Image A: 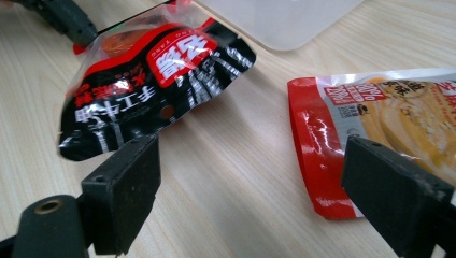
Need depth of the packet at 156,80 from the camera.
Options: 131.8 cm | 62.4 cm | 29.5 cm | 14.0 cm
14.0 cm
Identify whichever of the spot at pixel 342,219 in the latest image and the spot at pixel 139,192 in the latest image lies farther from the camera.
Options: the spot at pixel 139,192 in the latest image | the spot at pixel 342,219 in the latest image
the spot at pixel 342,219 in the latest image
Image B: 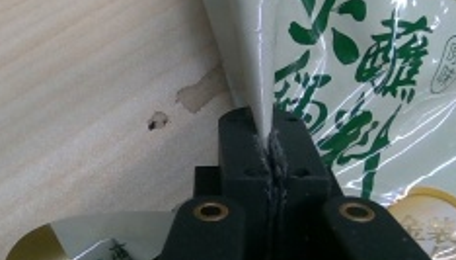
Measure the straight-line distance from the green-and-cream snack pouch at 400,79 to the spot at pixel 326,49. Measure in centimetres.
2.0 cm.
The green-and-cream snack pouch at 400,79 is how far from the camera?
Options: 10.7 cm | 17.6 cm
10.7 cm
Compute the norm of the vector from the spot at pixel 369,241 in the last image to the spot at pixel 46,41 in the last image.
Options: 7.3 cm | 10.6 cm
10.6 cm
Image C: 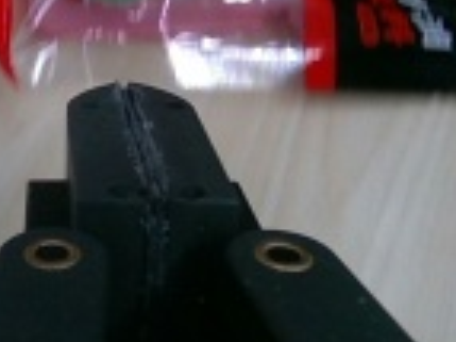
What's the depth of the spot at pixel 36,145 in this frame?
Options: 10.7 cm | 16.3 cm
16.3 cm
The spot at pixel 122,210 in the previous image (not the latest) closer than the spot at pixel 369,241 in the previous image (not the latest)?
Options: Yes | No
No
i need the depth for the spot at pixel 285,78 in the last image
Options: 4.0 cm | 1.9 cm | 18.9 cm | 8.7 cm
18.9 cm
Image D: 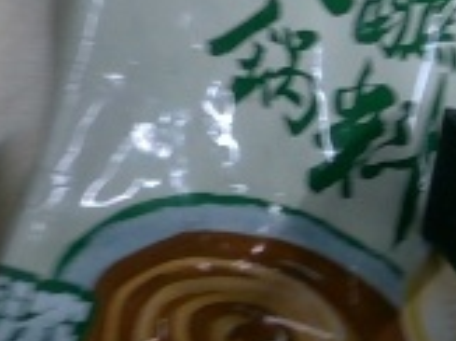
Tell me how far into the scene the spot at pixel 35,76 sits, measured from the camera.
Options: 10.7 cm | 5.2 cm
10.7 cm
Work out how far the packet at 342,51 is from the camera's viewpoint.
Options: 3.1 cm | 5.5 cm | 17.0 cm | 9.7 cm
9.7 cm
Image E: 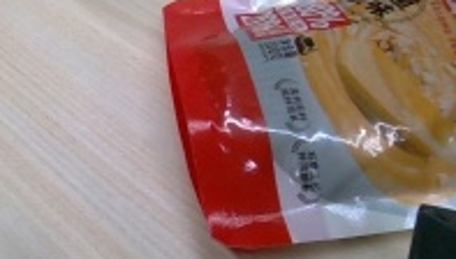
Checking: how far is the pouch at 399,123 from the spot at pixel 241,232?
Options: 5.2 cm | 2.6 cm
5.2 cm
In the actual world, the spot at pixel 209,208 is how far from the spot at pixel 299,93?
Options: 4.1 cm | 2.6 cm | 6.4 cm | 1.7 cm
4.1 cm
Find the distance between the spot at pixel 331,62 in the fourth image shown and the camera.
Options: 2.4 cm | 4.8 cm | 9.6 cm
9.6 cm
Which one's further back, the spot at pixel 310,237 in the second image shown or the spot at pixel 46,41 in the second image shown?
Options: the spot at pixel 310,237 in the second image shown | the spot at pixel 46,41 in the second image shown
the spot at pixel 46,41 in the second image shown
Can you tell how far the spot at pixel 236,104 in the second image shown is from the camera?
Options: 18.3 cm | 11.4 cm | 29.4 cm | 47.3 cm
11.4 cm
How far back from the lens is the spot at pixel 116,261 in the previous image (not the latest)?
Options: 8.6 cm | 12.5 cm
8.6 cm
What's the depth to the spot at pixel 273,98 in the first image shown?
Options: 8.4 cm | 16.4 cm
16.4 cm
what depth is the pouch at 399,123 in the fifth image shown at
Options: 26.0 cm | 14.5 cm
14.5 cm
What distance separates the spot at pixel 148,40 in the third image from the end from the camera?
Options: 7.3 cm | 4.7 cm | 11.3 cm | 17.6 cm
17.6 cm
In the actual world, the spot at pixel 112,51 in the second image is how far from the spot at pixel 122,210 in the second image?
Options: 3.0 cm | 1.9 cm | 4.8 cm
4.8 cm
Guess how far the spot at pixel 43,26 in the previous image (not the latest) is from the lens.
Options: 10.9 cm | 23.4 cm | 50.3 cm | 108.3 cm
10.9 cm
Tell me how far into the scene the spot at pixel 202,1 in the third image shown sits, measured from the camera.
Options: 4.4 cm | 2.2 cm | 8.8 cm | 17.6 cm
17.6 cm
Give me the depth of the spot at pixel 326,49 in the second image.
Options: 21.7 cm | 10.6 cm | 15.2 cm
10.6 cm
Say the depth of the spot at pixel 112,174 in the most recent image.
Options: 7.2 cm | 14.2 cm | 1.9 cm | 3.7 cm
14.2 cm
